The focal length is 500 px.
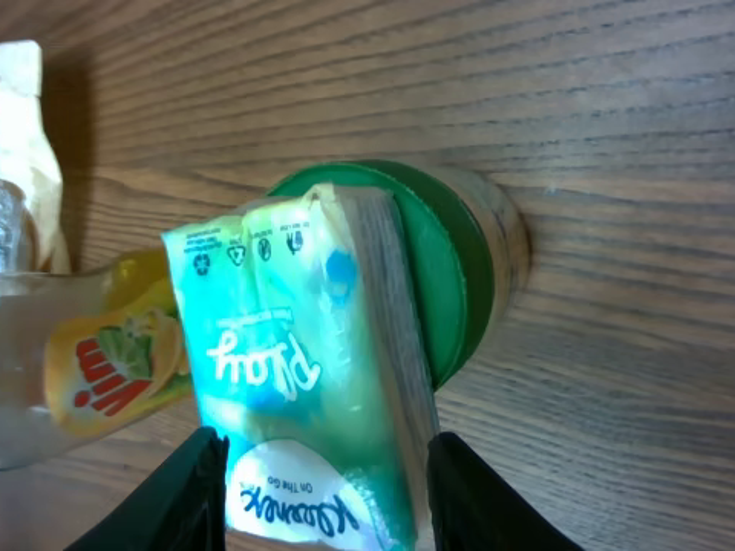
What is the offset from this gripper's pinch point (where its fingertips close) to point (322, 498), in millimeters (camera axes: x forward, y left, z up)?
(4, 4, -10)

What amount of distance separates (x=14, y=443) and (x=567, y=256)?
0.184 m

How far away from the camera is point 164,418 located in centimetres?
29.1

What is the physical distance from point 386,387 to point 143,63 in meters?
0.237

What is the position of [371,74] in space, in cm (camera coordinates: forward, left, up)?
(19.7, -0.1, 8.0)

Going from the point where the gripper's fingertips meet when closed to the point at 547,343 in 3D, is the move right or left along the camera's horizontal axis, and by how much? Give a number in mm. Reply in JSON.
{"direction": "right", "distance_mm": 71}

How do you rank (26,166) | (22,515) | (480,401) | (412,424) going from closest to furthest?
(412,424) < (480,401) < (26,166) < (22,515)

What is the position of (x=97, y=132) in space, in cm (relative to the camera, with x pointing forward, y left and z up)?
(27.5, 15.5, 8.2)

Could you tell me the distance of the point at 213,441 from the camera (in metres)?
0.086

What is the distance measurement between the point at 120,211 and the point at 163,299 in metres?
0.129

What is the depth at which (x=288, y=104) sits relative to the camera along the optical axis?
21.6cm

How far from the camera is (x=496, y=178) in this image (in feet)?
0.600

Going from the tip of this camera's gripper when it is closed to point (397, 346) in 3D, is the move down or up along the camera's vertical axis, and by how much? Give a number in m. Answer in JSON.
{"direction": "up", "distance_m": 0.020}

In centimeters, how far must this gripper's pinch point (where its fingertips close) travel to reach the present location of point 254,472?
2.5

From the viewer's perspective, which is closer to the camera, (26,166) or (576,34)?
(576,34)

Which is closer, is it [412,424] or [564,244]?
[412,424]

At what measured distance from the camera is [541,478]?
194 mm

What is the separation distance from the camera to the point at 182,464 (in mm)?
75

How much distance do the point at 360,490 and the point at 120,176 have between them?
0.805 ft

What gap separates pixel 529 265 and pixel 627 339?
4.0 cm

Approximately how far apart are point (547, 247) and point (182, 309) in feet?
0.417

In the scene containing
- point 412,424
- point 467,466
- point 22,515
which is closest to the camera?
point 467,466

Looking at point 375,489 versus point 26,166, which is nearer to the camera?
point 375,489

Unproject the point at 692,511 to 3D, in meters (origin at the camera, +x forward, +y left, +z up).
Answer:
(0.173, -0.110, -0.080)

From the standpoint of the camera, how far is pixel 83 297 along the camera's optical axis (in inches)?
6.10

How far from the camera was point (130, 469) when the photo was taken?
31.5cm

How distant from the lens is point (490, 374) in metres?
0.197
